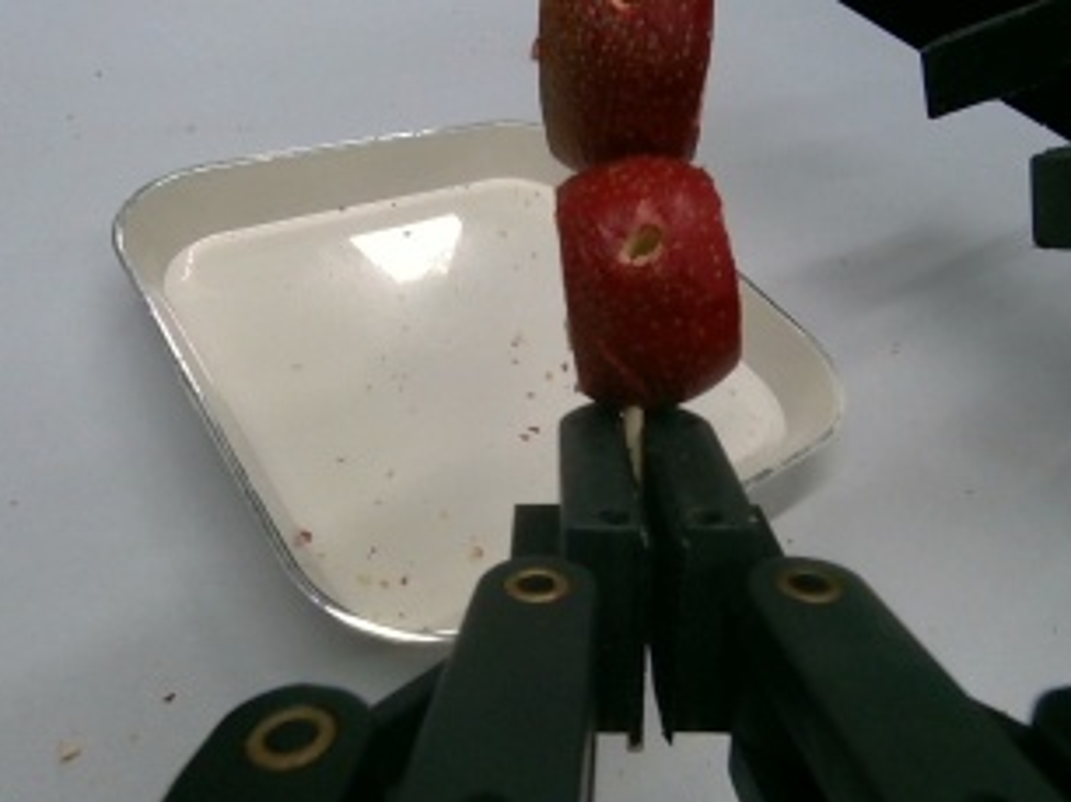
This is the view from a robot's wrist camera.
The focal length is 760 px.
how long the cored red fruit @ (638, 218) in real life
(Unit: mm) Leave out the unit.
30
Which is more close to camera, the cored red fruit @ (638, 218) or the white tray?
cored red fruit
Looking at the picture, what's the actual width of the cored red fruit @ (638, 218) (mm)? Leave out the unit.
21
